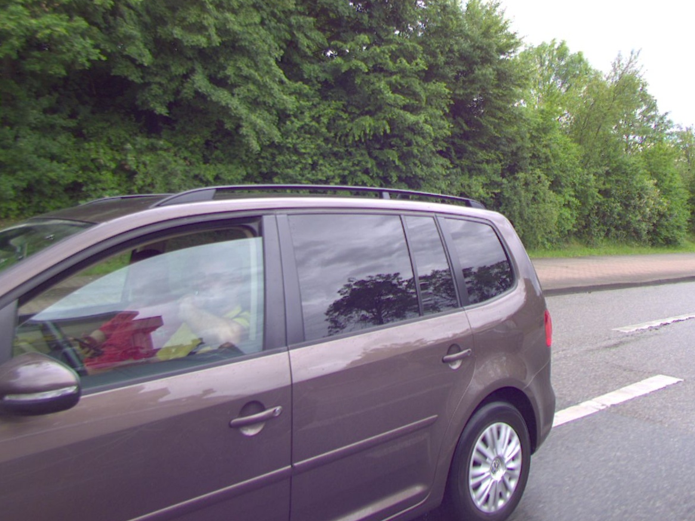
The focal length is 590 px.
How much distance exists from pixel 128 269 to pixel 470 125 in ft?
65.0

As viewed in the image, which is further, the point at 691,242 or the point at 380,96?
the point at 691,242

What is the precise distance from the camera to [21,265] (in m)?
2.98

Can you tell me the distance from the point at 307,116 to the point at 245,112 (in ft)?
7.31

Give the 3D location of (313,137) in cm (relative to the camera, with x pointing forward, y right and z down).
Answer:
(1694, -98, -340)

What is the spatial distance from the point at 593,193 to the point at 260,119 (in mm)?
15991

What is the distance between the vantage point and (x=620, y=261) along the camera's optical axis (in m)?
19.4

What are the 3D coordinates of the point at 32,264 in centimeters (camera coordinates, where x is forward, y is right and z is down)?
(299, -153, 1)

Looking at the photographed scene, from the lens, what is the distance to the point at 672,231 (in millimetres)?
28515

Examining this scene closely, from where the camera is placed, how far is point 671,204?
94.9 feet

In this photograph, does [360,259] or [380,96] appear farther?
[380,96]

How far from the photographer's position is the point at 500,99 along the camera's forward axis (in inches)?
915

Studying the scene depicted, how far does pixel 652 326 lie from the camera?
8.45 metres

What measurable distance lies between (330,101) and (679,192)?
21275 mm

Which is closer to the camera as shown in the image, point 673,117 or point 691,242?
point 691,242

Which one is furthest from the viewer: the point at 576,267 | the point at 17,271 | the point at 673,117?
the point at 673,117

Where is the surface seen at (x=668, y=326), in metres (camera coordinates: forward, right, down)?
(8.52, 4.72, 0.94)

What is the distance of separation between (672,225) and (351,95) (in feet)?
65.0

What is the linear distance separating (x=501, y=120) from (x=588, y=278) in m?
8.87

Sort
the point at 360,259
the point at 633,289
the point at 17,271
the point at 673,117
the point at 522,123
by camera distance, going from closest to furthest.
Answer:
the point at 17,271, the point at 360,259, the point at 633,289, the point at 522,123, the point at 673,117

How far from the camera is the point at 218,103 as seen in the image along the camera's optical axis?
14759 millimetres

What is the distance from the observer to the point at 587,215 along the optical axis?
2656cm

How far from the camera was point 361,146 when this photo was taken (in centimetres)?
1745
